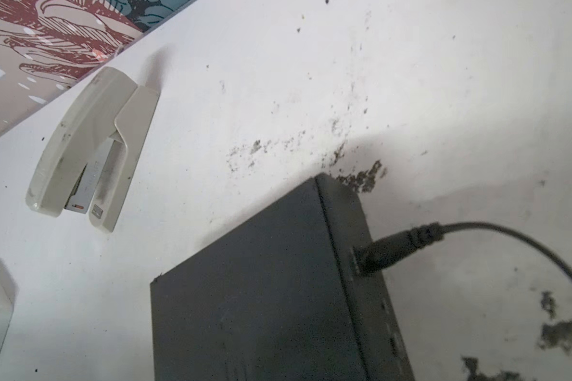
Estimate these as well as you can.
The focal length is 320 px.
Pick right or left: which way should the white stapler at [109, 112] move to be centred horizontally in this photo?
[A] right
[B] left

A

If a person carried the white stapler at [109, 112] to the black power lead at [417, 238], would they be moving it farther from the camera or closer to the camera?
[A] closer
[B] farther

A

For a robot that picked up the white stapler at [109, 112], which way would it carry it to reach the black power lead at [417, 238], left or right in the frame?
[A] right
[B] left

A

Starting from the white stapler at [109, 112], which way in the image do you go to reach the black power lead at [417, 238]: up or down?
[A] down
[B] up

A

